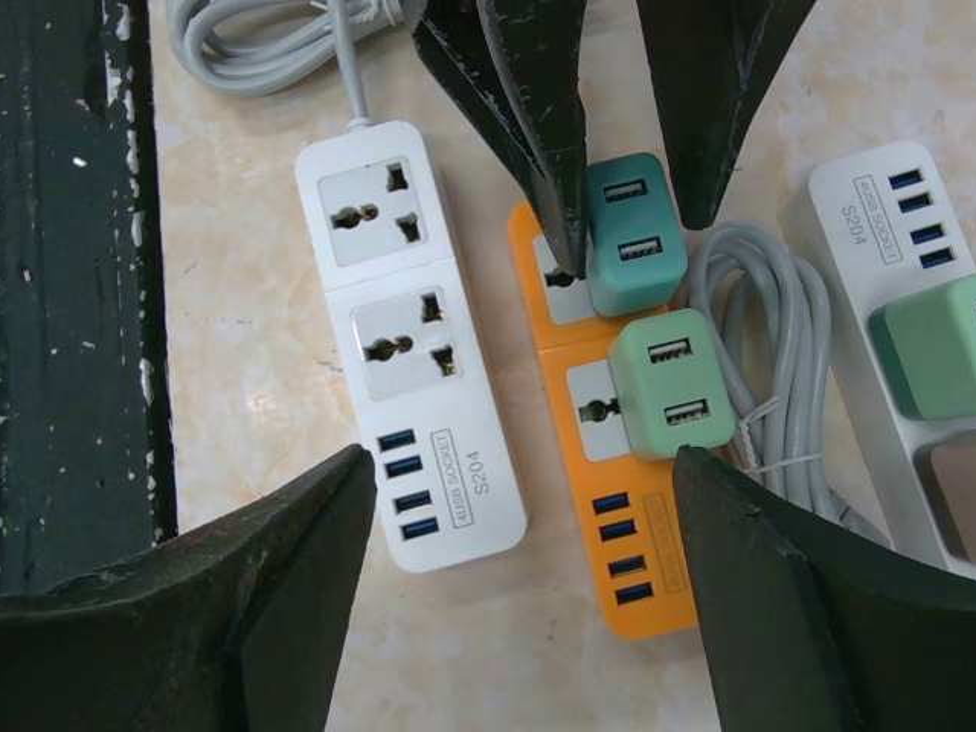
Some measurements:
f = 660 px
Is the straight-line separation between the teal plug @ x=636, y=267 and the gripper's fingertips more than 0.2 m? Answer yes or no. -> no
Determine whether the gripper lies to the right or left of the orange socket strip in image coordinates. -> left
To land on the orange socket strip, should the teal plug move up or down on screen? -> down
